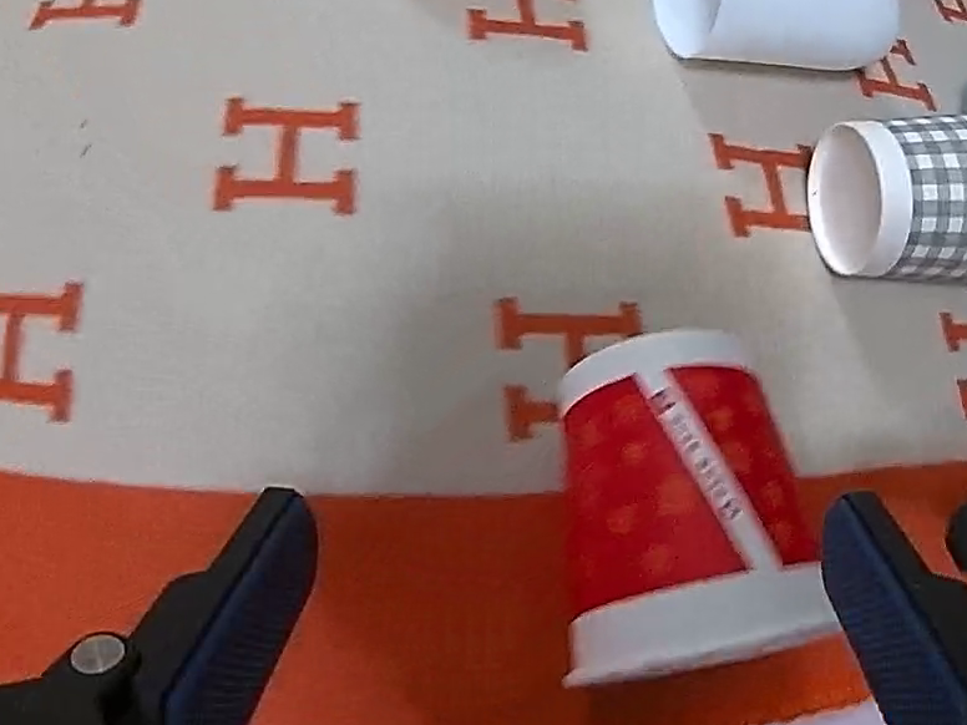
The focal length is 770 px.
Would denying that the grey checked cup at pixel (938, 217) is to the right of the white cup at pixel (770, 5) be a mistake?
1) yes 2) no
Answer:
1) yes
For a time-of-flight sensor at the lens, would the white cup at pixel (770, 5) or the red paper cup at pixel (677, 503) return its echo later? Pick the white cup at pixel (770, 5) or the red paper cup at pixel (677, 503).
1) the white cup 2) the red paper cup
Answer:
1) the white cup
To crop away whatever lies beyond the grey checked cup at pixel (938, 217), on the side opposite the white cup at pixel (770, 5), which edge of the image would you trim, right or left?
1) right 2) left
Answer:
1) right
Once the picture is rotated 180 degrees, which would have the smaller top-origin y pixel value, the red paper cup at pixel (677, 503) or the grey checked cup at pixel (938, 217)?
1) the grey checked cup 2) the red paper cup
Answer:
2) the red paper cup
